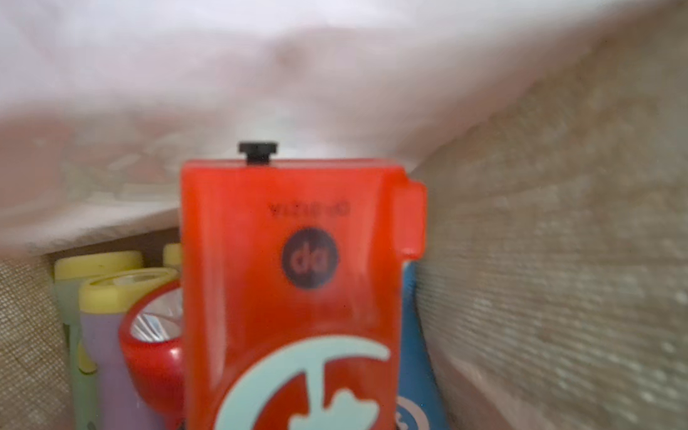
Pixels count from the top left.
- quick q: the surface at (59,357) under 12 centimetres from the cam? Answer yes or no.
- no
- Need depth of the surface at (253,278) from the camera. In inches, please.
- About 2.4 inches.
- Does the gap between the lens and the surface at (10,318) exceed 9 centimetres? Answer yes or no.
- yes
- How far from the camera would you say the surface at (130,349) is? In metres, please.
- I'd say 0.154 metres.
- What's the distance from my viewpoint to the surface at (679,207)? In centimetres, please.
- It's roughly 7.1 centimetres from the lens.
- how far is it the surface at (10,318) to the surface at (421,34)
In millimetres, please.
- roughly 182 millimetres
